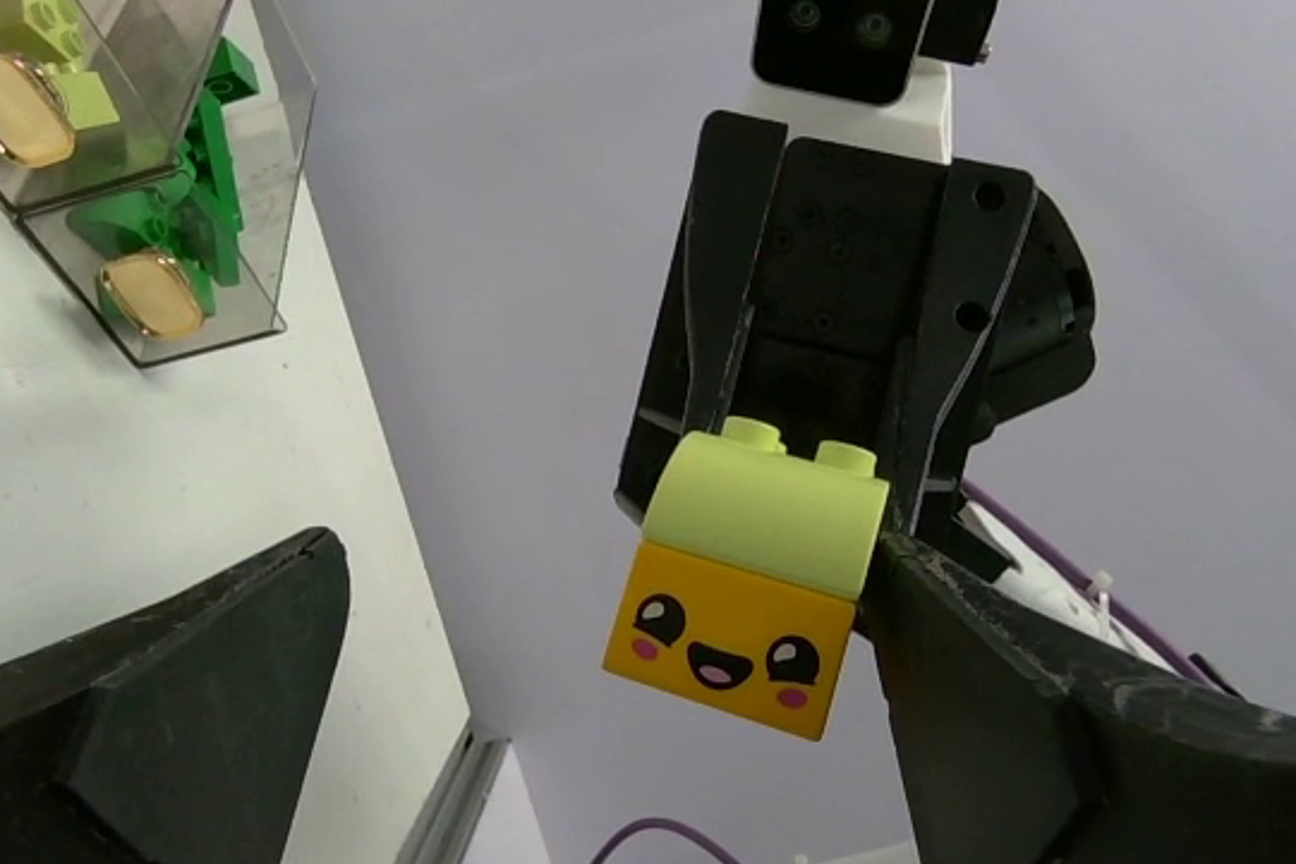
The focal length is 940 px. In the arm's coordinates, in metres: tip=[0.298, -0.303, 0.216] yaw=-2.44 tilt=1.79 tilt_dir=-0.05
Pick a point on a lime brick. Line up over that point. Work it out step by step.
Lime brick: at (29, 17)
Spot straight below the gripper: (604, 550)
Error right in the picture: about -0.195 m
Error up in the picture: about 0.150 m
Picture right, in the arm's axes = (cos(yaw), sin(yaw)) = (cos(-2.44), sin(-2.44)) = (-0.764, -0.645)
Picture up, in the arm's axes = (-sin(yaw), cos(yaw)) = (0.645, -0.764)
Move = error right * picture right + error up * picture up = -0.195 * (-0.764, -0.645) + 0.150 * (0.645, -0.764) = (0.246, 0.011) m
New position = tip + move = (0.298, -0.303) + (0.246, 0.011) = (0.544, -0.292) m
Length of the move = sqrt(0.246^2 + 0.011^2) = 0.246 m
Lined up before moving (within 0.02 m)? 0.246 >= 0.02, so no
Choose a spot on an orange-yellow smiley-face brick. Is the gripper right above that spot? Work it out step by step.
Orange-yellow smiley-face brick: at (729, 640)
Spot straight below the gripper: (604, 550)
Error right in the picture: about 0.014 m
Error up in the picture: about -0.019 m
Picture right, in the arm's axes = (cos(yaw), sin(yaw)) = (cos(-2.44), sin(-2.44)) = (-0.764, -0.645)
Picture up, in the arm's axes = (-sin(yaw), cos(yaw)) = (0.645, -0.764)
Move = error right * picture right + error up * picture up = 0.014 * (-0.764, -0.645) + (-0.019) * (0.645, -0.764) = (-0.023, 0.005) m
New position = tip + move = (0.298, -0.303) + (-0.023, 0.005) = (0.275, -0.298) m
Length of the move = sqrt((-0.023)^2 + 0.005^2) = 0.024 m
Lined up (within 0.02 m)? 0.024 >= 0.02, so no
